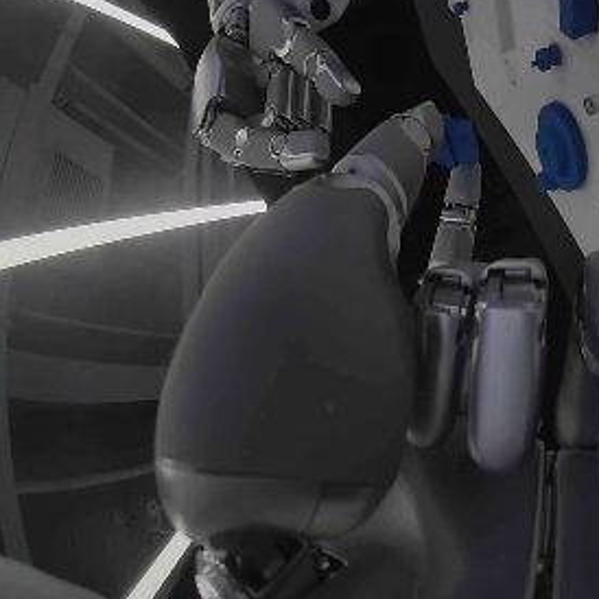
Compute the depth of the spot at pixel (178, 136) in camera coordinates.
1. 1024 cm 2. 281 cm 3. 147 cm 4. 536 cm
2
Depth to the spot at pixel (123, 261), please.
1. 258 cm 2. 501 cm
1
How far away from the viewer does the spot at pixel (158, 206) sit?
1. 514 cm 2. 272 cm 3. 971 cm 4. 1834 cm
2
How far off is the spot at pixel (147, 377) from whoever took this picture?
1. 1142 cm 2. 537 cm 3. 253 cm
3
The spot at pixel (215, 248) from the spot at pixel (123, 261), distance?
1. 147 cm 2. 88 cm
2
dist the spot at pixel (145, 110) to the spot at pixel (158, 206)?
1. 22 cm 2. 151 cm 3. 42 cm 4. 79 cm
4
Please tell me the depth of the spot at pixel (136, 79) as seen from the camera.
1. 120 cm 2. 251 cm 3. 57 cm
2
